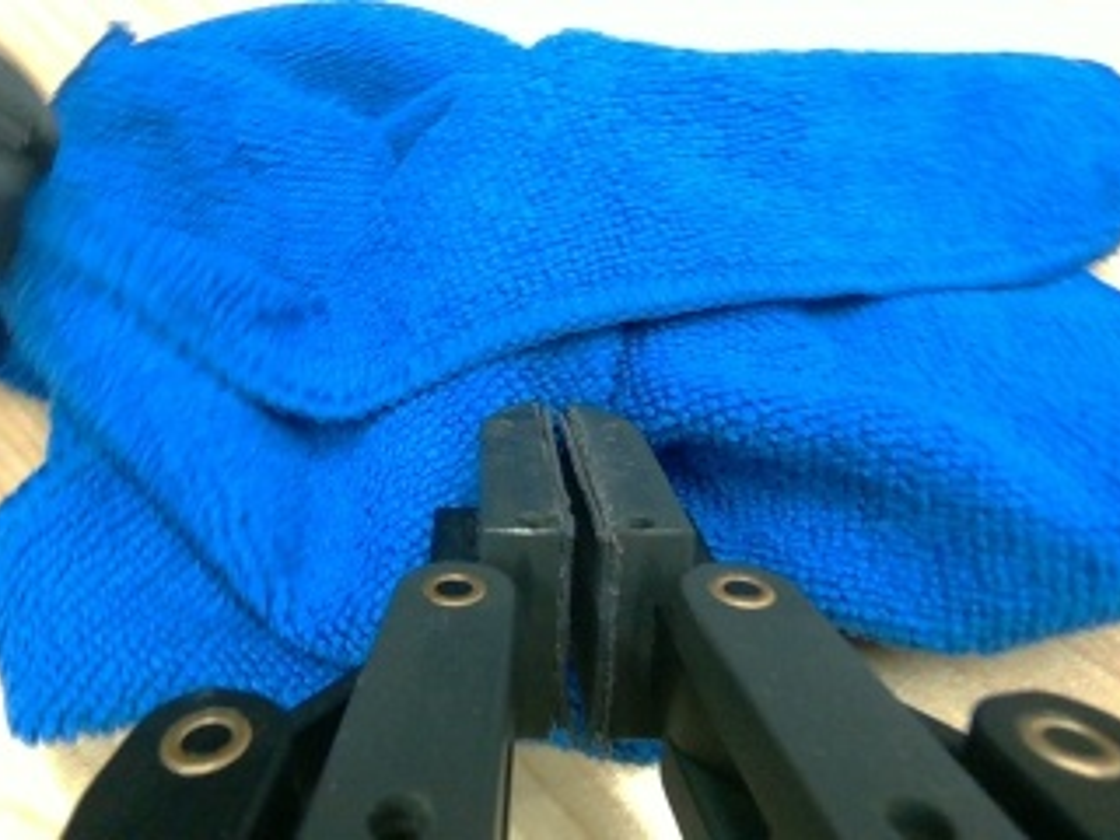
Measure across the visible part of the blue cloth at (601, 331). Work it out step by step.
True size ≈ 17.3 cm
Opposite edges: (20, 386), (1100, 285)
Size in the image = sqrt((1100 - 20)^2 + (386 - 285)^2) = 1085 px
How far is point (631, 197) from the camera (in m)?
0.100
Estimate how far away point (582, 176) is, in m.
0.101
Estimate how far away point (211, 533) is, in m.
0.088
